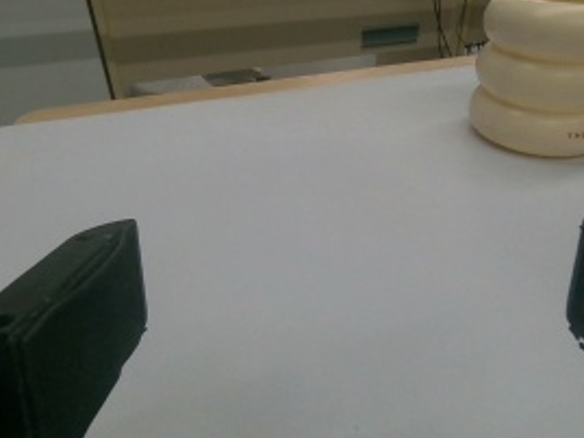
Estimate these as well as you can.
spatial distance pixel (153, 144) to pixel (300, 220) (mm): 150
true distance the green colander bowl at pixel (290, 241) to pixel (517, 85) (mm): No green colander bowl in this image.
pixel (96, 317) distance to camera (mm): 76
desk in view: Yes.
